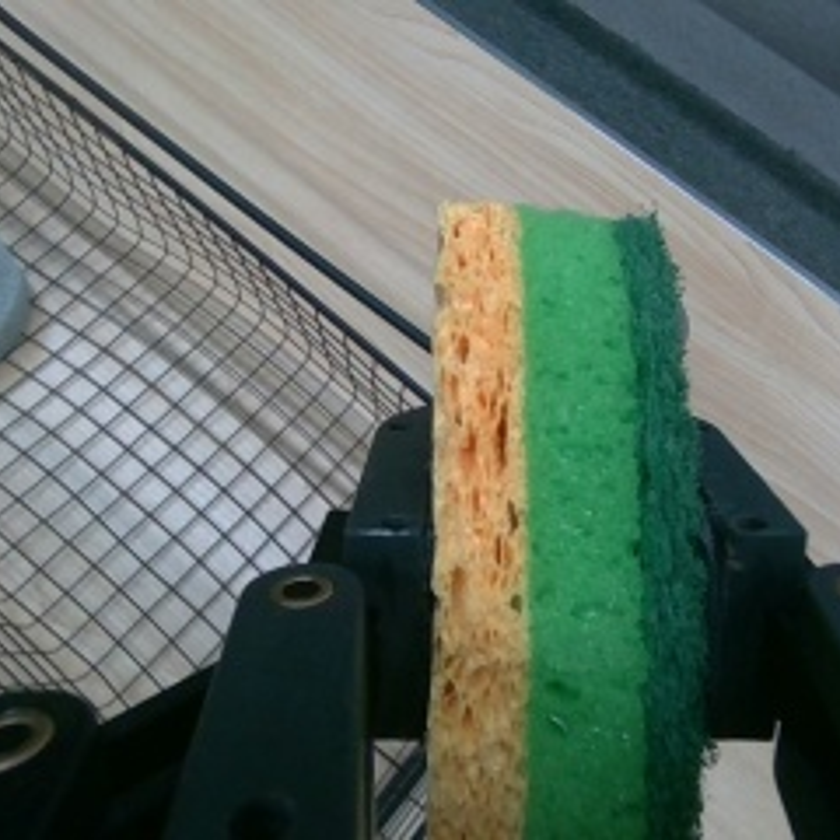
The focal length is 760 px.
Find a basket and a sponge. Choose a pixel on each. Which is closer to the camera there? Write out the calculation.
Basket: pixel (50, 516), depth ≈ 27.9 cm
Sponge: pixel (568, 568), depth ≈ 7.1 cm
Depths: 7.1 < 27.9
Closer: sponge
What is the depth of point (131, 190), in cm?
33.9
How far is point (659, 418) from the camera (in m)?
0.076
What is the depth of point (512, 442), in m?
0.075
